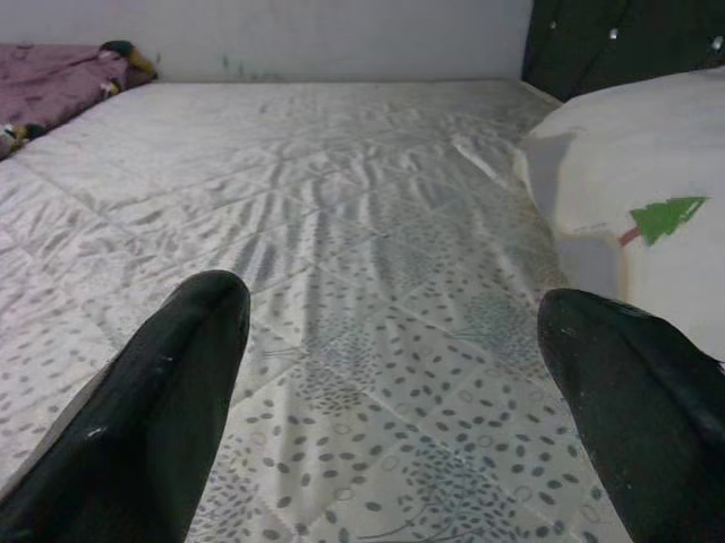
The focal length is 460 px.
[request] How far back from the lens is the spot at (312, 346) in m? No need to be exact. Leave out the unit.
[reply] 0.37
[request] How far back from the lens is the spot at (468, 175) in m? No need to be exact. Leave out the unit.
[reply] 0.71
[request] How far back from the lens is the spot at (545, 457) in m? No need to be exact. Leave out the unit.
[reply] 0.29
[request] How far back from the lens is the spot at (463, 481) in m? No need to be exact. Leave out the unit.
[reply] 0.27
[request] How far back from the lens is the spot at (356, 507) in m? No need to be exact. Leave out the unit.
[reply] 0.26
